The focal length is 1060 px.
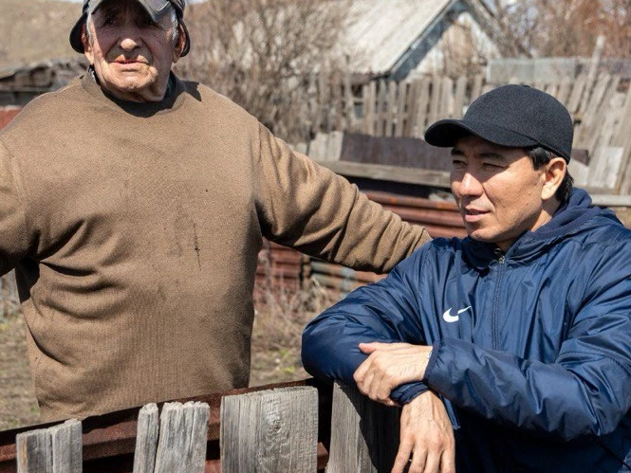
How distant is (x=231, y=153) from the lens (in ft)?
9.14

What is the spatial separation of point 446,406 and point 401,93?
15.3m

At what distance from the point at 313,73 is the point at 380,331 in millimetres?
15194

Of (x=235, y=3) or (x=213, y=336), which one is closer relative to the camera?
(x=213, y=336)

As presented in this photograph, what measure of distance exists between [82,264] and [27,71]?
26.8m

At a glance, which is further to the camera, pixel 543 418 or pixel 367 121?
pixel 367 121

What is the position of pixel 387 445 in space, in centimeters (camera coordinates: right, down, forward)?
(16, 45, 229)

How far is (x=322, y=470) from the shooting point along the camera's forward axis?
2.39m

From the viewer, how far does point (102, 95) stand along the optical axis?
2723 millimetres

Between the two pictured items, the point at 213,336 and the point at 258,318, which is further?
the point at 258,318

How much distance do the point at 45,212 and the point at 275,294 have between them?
19.9 feet

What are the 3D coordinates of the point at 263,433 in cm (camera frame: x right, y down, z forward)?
(-10, 38, 202)

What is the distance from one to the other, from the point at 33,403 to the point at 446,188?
3479mm

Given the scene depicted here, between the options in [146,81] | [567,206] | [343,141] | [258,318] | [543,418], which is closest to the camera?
[543,418]

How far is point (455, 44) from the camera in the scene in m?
26.2

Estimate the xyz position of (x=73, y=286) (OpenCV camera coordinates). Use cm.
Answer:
(-60, 13, 263)

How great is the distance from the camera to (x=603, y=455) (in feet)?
6.67

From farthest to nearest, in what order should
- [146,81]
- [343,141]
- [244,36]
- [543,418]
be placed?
[244,36] → [343,141] → [146,81] → [543,418]

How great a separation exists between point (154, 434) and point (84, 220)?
2.77 feet

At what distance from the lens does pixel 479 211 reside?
2.19 metres

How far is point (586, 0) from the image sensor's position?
1153 inches

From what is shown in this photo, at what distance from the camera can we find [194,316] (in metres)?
2.66

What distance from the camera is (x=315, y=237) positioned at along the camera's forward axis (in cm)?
301
